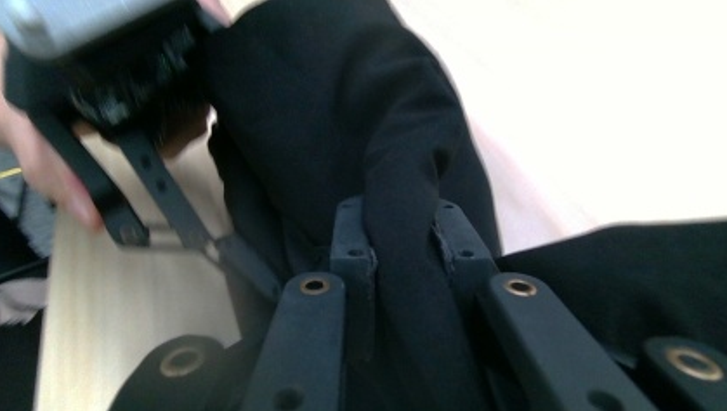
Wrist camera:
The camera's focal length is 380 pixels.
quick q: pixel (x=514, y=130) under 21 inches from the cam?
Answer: Yes
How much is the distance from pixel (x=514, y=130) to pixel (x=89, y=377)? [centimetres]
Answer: Approx. 28.0 centimetres
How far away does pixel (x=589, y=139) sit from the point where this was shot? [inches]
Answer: Approx. 9.7 inches
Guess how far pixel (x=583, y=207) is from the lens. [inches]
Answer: Approx. 8.5 inches
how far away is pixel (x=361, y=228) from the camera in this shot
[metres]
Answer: Approx. 0.096 metres
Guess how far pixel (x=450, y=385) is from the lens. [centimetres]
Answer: Approx. 6.7 centimetres
